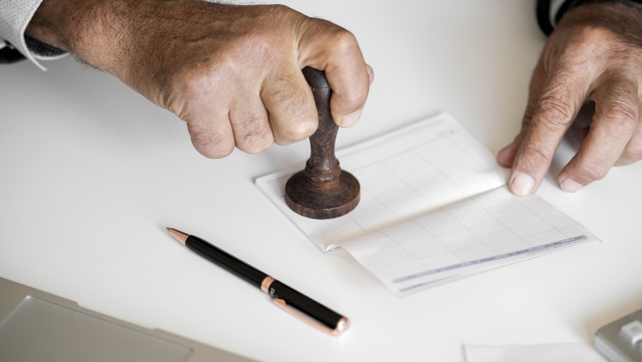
Tell me if the pen clip located at (311, 321) is beyond 43 cm from the camera. Reply YES or NO. YES.
Estimate depth: the ballpoint pen located at (268, 285). Report lengths in cm. A rough figure will do. About 65 cm.
What depth would a depth sensor at the camera report for the white paper located at (433, 209)? Report lengths in cm. A rough figure will do. About 73 cm.
